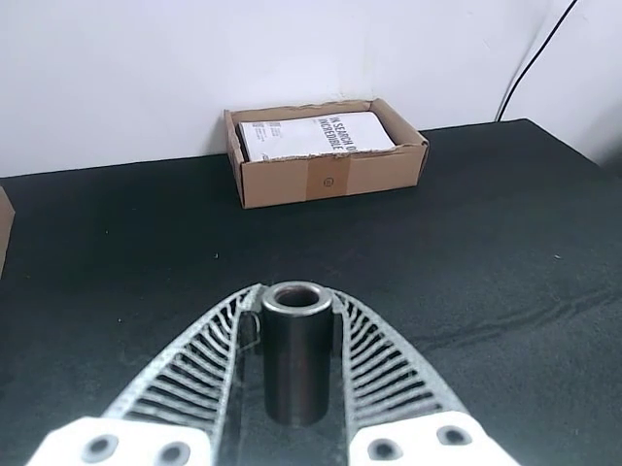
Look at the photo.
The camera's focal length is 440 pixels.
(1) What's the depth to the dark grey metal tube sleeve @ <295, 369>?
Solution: 118 millimetres
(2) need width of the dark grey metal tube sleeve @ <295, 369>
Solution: 19 millimetres
